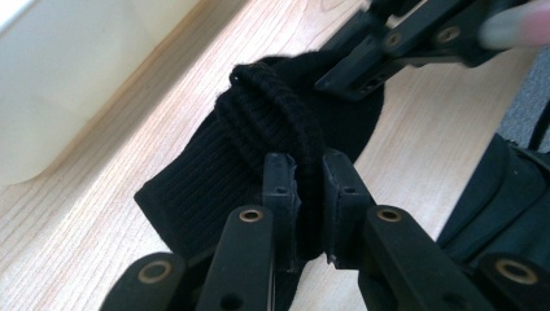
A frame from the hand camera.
Which one is closer up, pixel <236, 233> or pixel <136, 131>? Answer: Pixel <236, 233>
Which one is closer up, pixel <450, 84> or pixel <134, 254>? Answer: Pixel <134, 254>
Which one is closer up, pixel <127, 187> or pixel <60, 20>? Answer: Pixel <60, 20>
How far away does pixel <187, 152> sit from the point where this was shot? A rough figure will do. Don't use digits. Answer: Eleven centimetres
Between pixel <60, 20> and pixel <450, 84>, what's the distance? A rough figure will do. Don't use digits. Answer: Twenty-one centimetres
